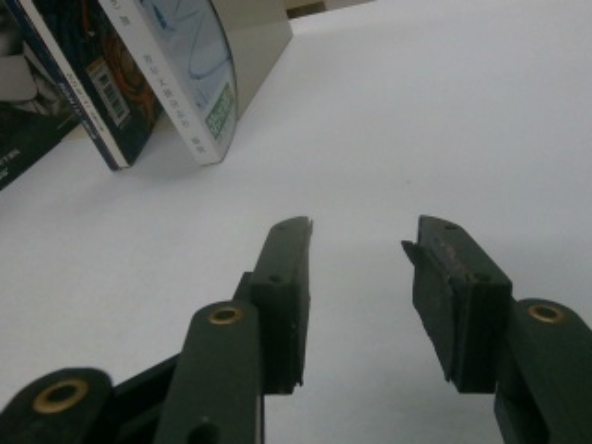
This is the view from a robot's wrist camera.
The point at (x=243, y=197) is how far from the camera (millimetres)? 223mm
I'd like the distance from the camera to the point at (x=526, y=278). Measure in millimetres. 138mm
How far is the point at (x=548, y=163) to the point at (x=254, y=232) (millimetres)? 139mm
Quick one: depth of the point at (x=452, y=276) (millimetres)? 73mm
